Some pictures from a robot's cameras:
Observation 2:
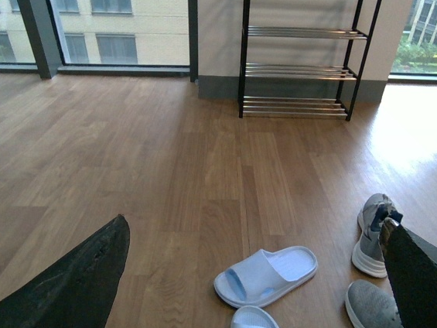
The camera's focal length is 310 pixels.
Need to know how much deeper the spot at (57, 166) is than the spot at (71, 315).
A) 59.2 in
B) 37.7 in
B)

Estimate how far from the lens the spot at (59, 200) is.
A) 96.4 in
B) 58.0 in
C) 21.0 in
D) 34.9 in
D)

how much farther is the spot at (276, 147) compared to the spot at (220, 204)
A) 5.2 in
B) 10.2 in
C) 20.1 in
B)

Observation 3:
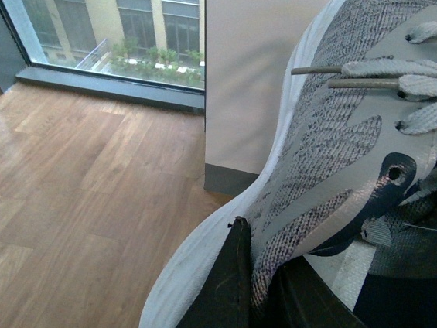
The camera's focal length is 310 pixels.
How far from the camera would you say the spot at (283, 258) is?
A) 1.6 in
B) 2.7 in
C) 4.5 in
B)

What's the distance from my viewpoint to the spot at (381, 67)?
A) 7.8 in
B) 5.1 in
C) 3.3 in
C)

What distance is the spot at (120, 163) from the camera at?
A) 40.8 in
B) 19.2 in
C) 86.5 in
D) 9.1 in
A)

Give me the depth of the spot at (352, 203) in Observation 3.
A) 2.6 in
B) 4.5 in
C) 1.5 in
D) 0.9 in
A)

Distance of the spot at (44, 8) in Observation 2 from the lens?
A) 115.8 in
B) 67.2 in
B)

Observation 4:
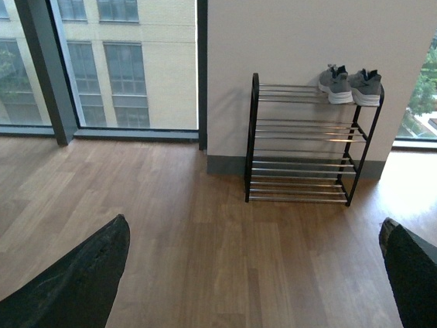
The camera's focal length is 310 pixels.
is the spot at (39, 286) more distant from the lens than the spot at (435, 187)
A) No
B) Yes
A)

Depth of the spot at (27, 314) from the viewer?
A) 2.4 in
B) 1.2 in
A)

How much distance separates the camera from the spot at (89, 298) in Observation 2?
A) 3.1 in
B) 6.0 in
A)

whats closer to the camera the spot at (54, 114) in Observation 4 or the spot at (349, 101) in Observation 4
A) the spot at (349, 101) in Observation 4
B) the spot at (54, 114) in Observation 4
A)

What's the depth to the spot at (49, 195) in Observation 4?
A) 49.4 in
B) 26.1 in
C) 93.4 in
A)

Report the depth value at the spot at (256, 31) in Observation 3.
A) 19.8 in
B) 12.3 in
A)

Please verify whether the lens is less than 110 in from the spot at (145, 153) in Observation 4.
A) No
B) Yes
B)

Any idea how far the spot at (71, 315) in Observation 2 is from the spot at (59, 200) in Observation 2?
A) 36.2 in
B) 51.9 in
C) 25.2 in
A)

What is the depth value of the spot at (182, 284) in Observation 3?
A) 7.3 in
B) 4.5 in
B)

